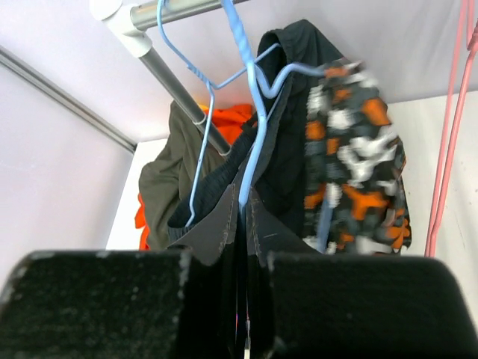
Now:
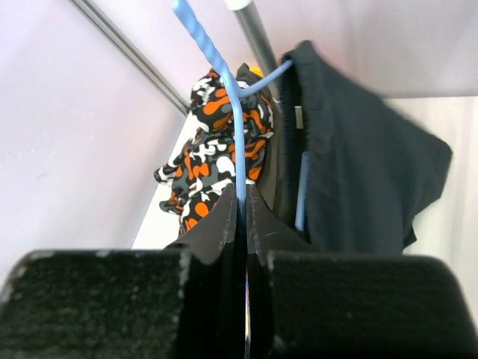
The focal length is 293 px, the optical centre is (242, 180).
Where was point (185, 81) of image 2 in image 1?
[127, 121]
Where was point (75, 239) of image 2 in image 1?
hidden
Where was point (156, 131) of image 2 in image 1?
[104, 172]
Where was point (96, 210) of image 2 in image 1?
hidden
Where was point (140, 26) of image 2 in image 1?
[72, 77]
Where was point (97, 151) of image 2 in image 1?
[43, 201]
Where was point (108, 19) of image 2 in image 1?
[39, 73]
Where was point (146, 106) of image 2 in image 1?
[91, 150]
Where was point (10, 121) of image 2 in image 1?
out of view
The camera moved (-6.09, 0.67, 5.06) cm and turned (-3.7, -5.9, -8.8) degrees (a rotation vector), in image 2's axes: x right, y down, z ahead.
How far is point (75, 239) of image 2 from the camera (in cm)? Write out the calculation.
Match in image 1: hidden, so can't triangulate
Depth ≈ 74.5 cm
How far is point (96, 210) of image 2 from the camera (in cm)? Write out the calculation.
Match in image 1: hidden, so can't triangulate
Depth ≈ 78.9 cm
